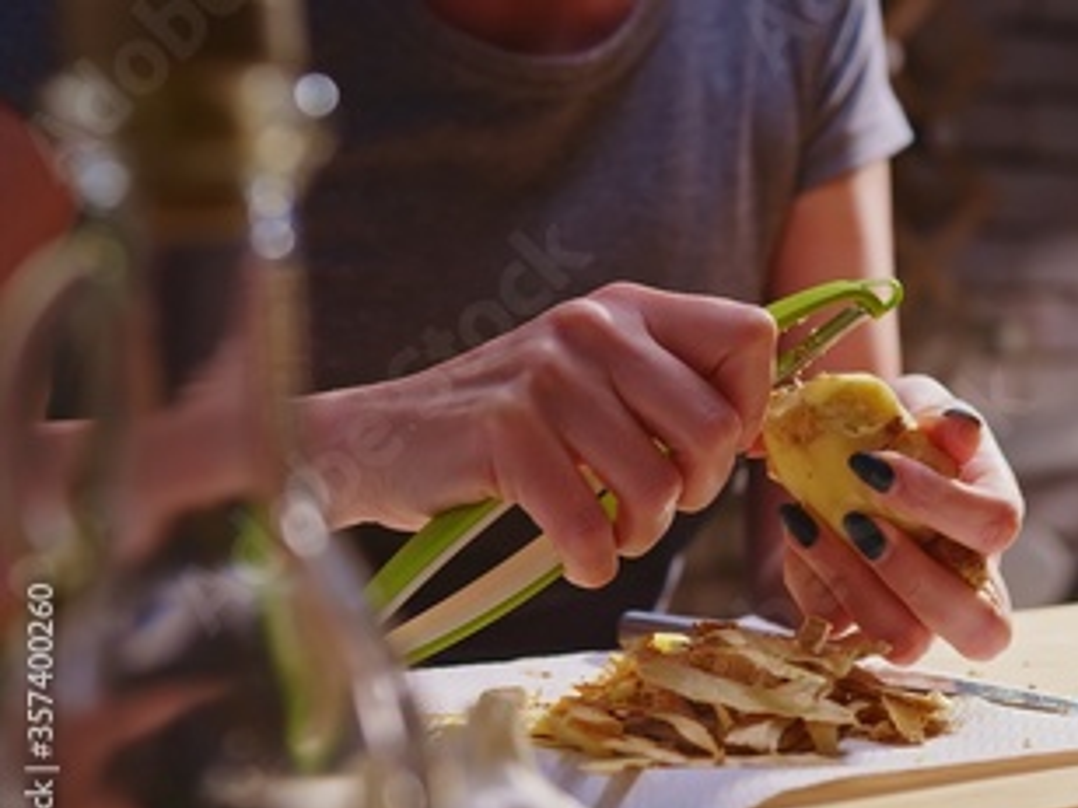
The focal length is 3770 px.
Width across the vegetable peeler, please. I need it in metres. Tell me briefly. For the vegetable peeler, the width is 0.03 m.
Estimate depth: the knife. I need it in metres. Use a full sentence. Along the camera's viewing axis, the knife is 1.22 m out.
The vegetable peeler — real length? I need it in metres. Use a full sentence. The longest measurement of the vegetable peeler is around 0.20 m.
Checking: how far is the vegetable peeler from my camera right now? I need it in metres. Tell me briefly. The depth at the vegetable peeler is 1.20 m.
